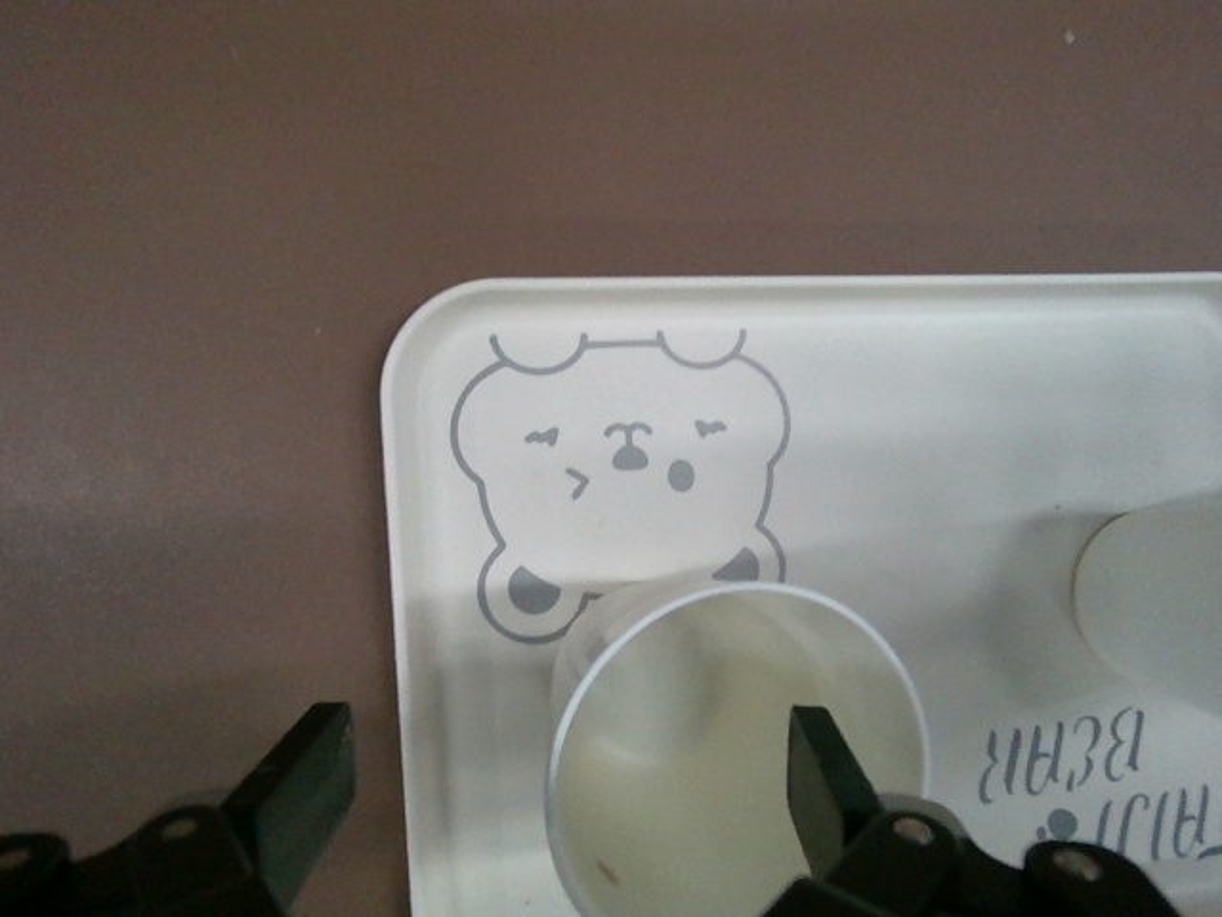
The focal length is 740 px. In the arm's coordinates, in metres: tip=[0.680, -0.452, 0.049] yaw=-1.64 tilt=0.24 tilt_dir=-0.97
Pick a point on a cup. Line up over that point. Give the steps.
Cup: pixel (680, 677)
Where the gripper would land: (550, 697)
Error right in the picture ≈ 0.039 m
Error up in the picture ≈ 0.003 m
Picture right, in the arm's axes = (cos(yaw), sin(yaw)) = (cos(-1.64), sin(-1.64)) = (-0.069, -0.998)
Picture up, in the arm's axes = (-sin(yaw), cos(yaw)) = (0.998, -0.069)
Move = error right × picture right + error up × picture up = 0.039 × (-0.069, -0.998) + 0.003 × (0.998, -0.069) = (0.000, -0.039) m
New position = tip + move = (0.680, -0.452) + (0.000, -0.039) = (0.680, -0.491) m
Distance to move = √(0.000² + (-0.039)²) = 0.039 m
Lined up to begin with (within 0.02 m)? 0.039 ≥ 0.02, so no
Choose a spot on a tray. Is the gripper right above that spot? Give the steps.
Tray: pixel (909, 447)
Where the gripper would land: (550, 697)
Error right in the picture ≈ 0.117 m
Error up in the picture ≈ 0.071 m
Picture right, in the arm's axes = (cos(yaw), sin(yaw)) = (cos(-1.64), sin(-1.64)) = (-0.069, -0.998)
Picture up, in the arm's axes = (-sin(yaw), cos(yaw)) = (0.998, -0.069)
Move = error right × picture right + error up × picture up = 0.117 × (-0.069, -0.998) + 0.071 × (0.998, -0.069) = (0.063, -0.122) m
New position = tip + move = (0.680, -0.452) + (0.063, -0.122) = (0.743, -0.574) m
Distance to move = √(0.063² + (-0.122)²) = 0.137 m
Lined up (within 0.02 m)? 0.137 ≥ 0.02, so no
